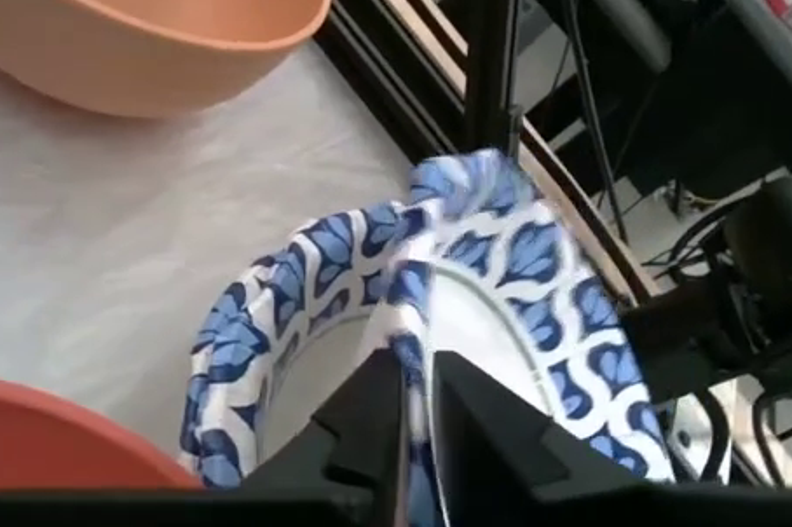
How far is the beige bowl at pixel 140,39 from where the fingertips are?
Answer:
12 cm
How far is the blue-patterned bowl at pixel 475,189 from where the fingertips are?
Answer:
6 cm
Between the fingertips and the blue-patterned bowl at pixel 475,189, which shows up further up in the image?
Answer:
the blue-patterned bowl at pixel 475,189
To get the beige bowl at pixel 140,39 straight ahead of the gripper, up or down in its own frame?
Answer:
up
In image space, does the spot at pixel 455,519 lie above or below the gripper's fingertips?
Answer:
below
